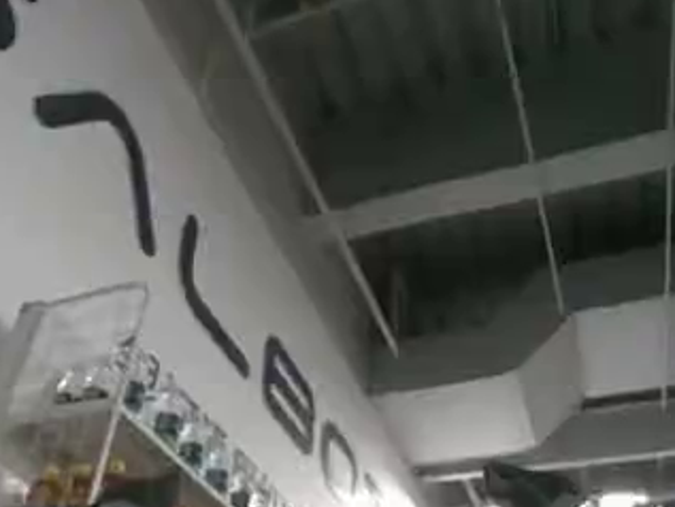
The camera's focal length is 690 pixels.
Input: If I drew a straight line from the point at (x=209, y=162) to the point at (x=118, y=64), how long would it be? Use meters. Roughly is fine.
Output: 0.03 m
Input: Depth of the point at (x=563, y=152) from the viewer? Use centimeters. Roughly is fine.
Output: 15 cm
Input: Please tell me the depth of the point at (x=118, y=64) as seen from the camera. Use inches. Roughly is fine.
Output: 4 in
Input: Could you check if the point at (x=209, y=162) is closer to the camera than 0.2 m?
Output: yes
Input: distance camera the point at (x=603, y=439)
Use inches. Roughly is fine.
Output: 8 in
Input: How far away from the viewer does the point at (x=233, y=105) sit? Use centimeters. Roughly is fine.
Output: 14 cm
